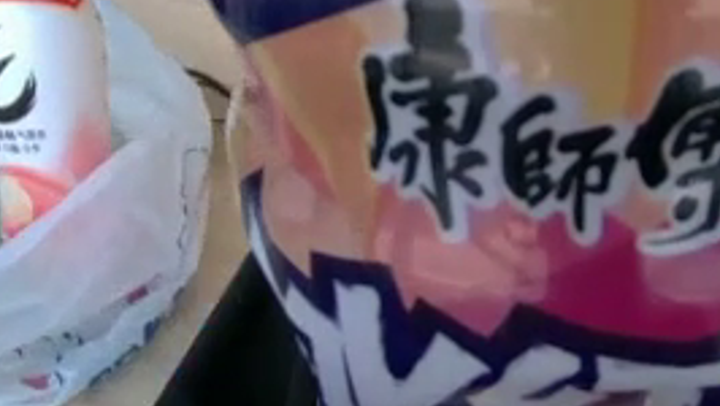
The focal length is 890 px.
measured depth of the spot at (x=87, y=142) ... 45 centimeters
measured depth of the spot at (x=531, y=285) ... 6 centimeters
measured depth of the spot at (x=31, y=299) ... 42 centimeters
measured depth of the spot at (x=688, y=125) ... 5 centimeters
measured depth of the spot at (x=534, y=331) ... 6 centimeters
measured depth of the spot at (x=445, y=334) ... 7 centimeters
